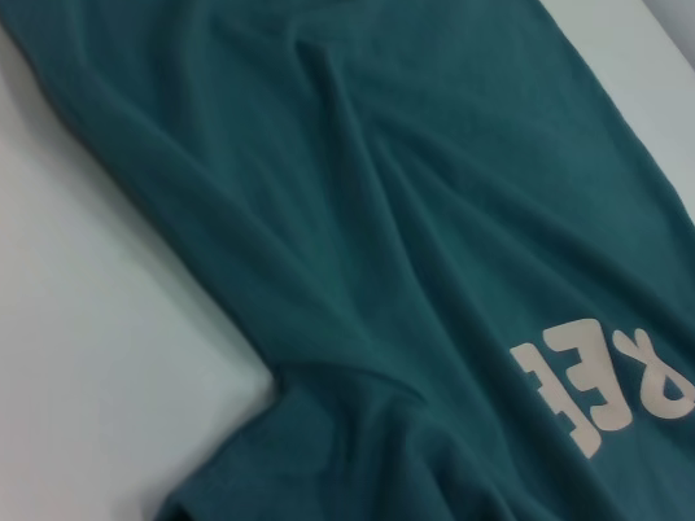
**Question:** Estimate the camera's range to the lettering near column 600, row 386. Round it.
**Answer:** 37 centimetres or so.

**Question:** distance camera the spot at column 236, row 423
Round it.
**Answer:** 23 centimetres.

**Question:** For this image, determine the depth of the spot at column 126, row 47. Round it.
**Answer:** I'd say 30 centimetres.

**Question:** Quick one: depth of the spot at column 13, row 65? Round it.
**Answer:** I'd estimate 26 centimetres.

**Question:** Work out how far the spot at column 433, row 306 is from the lettering near column 600, row 386. Round it.
**Answer:** I'd say 11 centimetres.

